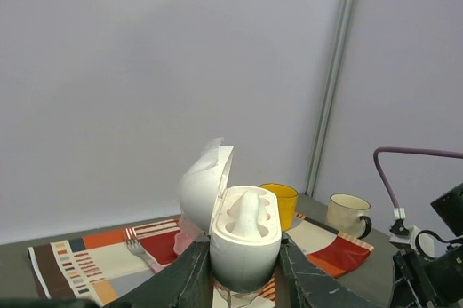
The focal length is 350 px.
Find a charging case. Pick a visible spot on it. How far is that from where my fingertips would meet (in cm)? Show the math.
Where the fingertips would meet: at (244, 240), depth ≈ 14.9 cm
Charging case: at (238, 217), depth ≈ 11.8 cm
Ahead = object depth - fingertip depth = 11.8 - 14.9 = -3.1 cm
Right of the fingertips ≈ -0.2 cm
Down from the fingertips ≈ -1.2 cm
Distance = sqrt(ahead^2 + right^2 + down^2) = sqrt((-3.1)^2 + (-0.2)^2 + (-1.2)^2) = 3.3 cm
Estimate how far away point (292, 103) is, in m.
0.94
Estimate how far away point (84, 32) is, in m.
0.59
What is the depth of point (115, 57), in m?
0.63
